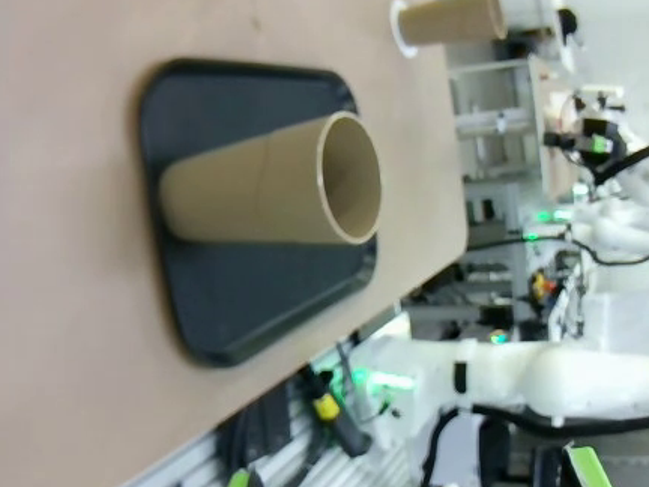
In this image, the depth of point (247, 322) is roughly 498 mm.
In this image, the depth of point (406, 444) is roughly 1132 mm.
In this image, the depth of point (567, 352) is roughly 771 mm.
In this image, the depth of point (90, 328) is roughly 359 mm.
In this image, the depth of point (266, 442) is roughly 705 mm.
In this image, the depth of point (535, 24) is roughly 4013 mm.
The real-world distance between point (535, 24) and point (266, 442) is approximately 4289 mm.
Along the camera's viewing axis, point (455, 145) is 1014 mm out.
